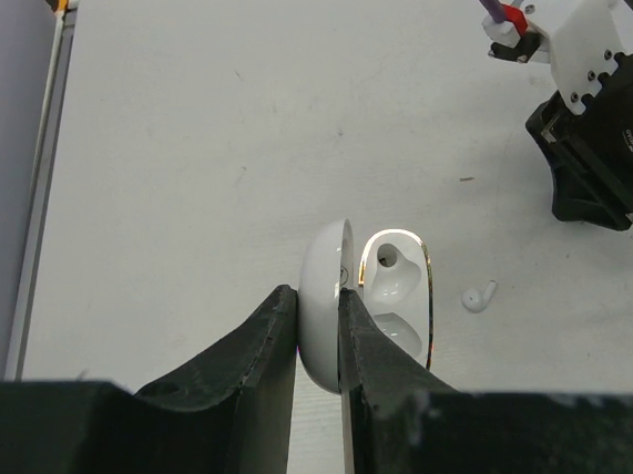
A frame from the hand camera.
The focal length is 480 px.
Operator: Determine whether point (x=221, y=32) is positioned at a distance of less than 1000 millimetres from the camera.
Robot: Yes.
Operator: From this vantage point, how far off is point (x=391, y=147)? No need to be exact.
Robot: Roughly 442 millimetres.
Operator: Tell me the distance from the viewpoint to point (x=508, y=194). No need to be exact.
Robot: Roughly 406 millimetres.
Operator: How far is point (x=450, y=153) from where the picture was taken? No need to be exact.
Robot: Roughly 431 millimetres.
